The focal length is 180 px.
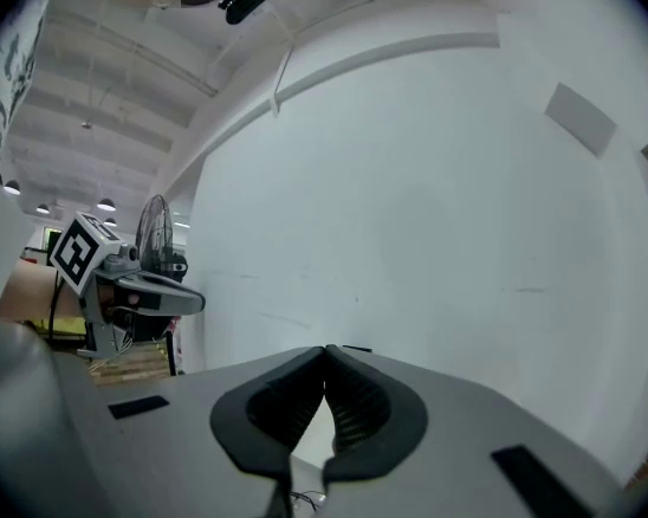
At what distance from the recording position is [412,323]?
1.524 feet

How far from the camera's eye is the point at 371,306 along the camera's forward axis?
1.744 feet

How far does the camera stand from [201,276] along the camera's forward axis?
3.866 ft

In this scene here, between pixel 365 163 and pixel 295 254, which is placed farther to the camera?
pixel 295 254

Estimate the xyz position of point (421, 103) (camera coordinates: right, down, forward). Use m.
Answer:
(0.376, -0.593, 0.500)

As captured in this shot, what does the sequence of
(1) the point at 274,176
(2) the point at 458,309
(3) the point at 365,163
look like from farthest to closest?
(1) the point at 274,176
(3) the point at 365,163
(2) the point at 458,309

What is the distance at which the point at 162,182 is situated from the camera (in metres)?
2.714

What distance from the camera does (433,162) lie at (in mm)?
475

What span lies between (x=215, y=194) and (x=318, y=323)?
4.112 feet

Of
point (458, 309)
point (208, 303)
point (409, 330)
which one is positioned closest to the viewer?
point (458, 309)

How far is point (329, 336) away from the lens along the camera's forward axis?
0.593 metres

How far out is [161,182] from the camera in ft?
9.034

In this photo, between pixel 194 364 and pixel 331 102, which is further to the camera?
pixel 194 364

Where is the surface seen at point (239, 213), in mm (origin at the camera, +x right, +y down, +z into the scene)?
(-500, -269, 979)

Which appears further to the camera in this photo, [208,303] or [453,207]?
[208,303]

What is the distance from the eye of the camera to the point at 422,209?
48.4 cm

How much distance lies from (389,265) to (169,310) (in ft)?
1.702

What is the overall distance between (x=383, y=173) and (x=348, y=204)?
0.537 feet

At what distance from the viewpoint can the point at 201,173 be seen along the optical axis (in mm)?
1521

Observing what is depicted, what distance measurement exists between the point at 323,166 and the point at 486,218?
0.613m

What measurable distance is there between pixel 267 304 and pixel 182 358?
59.95 inches

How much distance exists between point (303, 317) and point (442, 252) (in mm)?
521

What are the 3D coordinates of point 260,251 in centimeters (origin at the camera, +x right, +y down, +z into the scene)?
(-30.5, -3.6, 83.0)
